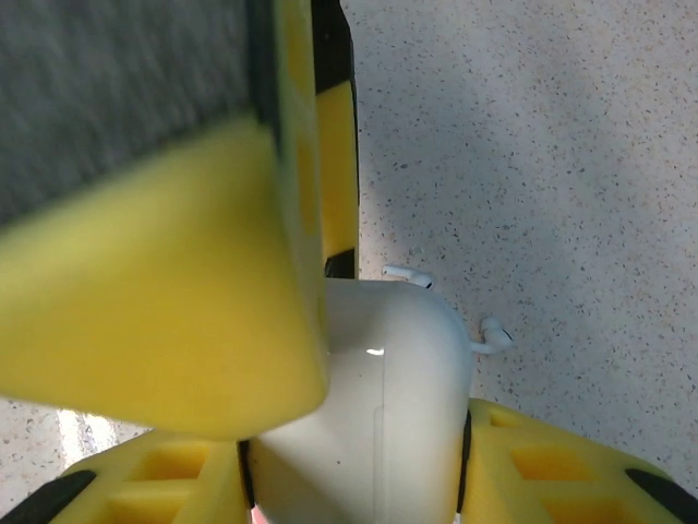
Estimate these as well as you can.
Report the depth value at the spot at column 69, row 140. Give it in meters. Maybe 0.03 meters.
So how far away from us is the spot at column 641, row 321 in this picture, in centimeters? 30 centimeters from the camera.
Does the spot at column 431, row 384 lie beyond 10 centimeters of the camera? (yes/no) No.
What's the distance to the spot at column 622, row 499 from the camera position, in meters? 0.05 meters.
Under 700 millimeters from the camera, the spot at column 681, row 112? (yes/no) Yes.
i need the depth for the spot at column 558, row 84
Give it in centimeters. Somewhere near 35 centimeters.
